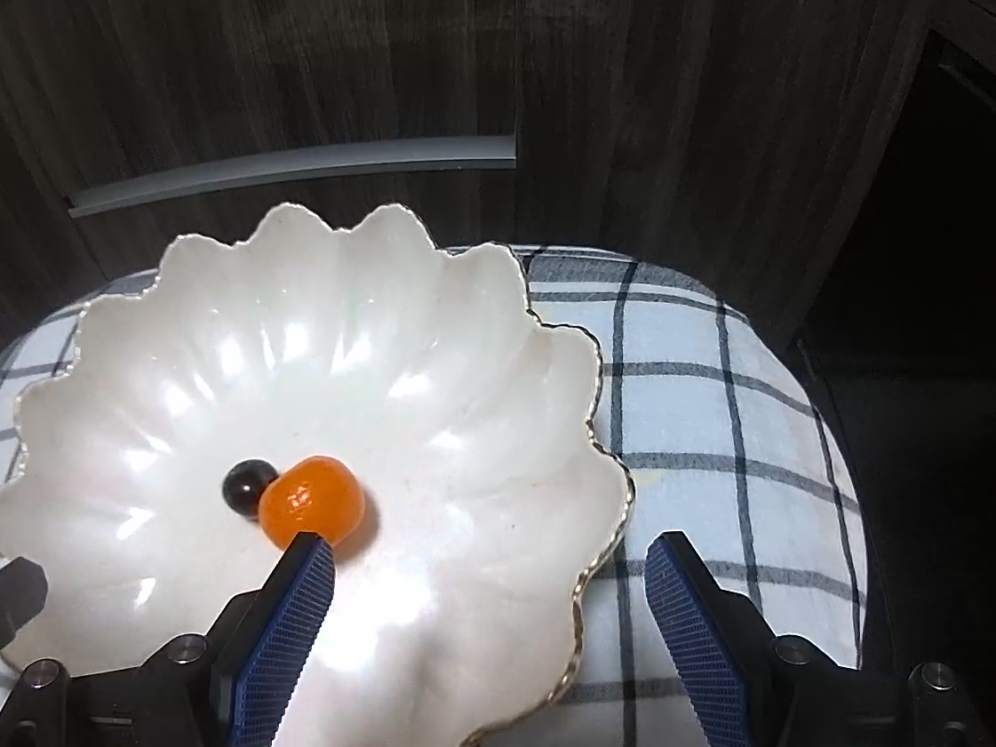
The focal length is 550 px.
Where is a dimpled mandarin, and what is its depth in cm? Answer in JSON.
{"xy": [316, 498], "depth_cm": 20.1}
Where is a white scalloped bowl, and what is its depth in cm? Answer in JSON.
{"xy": [376, 350], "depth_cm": 27.5}
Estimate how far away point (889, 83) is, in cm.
38.2
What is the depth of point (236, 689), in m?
0.07
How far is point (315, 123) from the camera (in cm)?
48.6
